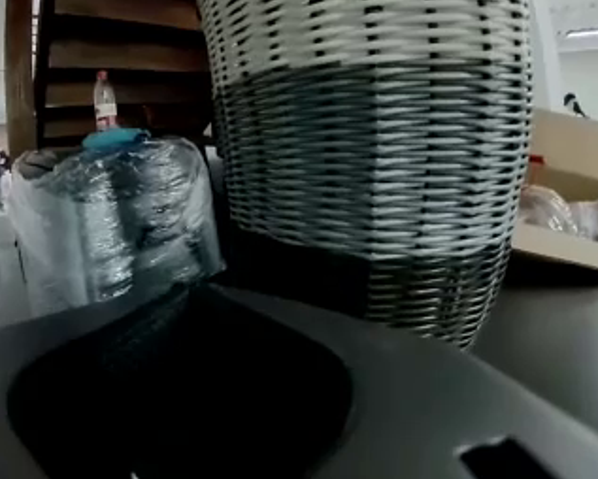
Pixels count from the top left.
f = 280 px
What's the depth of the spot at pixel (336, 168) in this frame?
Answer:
22.0 centimetres
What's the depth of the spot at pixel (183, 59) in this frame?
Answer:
128.7 centimetres
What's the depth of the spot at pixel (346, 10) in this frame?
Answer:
15.6 centimetres
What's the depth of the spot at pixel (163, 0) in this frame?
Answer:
87.1 centimetres
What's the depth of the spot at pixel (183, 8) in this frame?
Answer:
97.2 centimetres
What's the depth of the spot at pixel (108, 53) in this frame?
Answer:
92.3 centimetres
